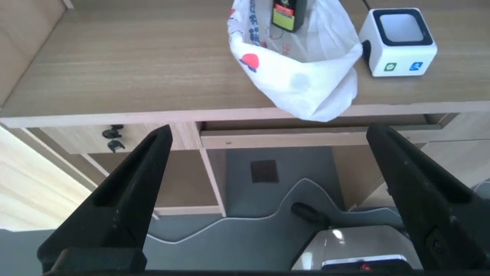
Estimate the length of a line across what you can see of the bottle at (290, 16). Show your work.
Real size ≈ 6.6 cm
Edge pixels: (272, 16), (305, 16)
Size in the image = 305 - 272 = 33 px
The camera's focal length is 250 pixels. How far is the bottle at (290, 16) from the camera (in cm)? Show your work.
Distance from the camera = focal length × real size / size in the image = 250 × 6.6 / 33 = 50.0 cm
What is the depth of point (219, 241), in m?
0.99
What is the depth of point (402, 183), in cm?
10.1
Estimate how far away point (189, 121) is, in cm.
43.3
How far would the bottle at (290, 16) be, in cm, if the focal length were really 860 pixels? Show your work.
Distance from the camera = focal length × real size / size in the image = 860 × 6.6 / 33 = 172.0 cm
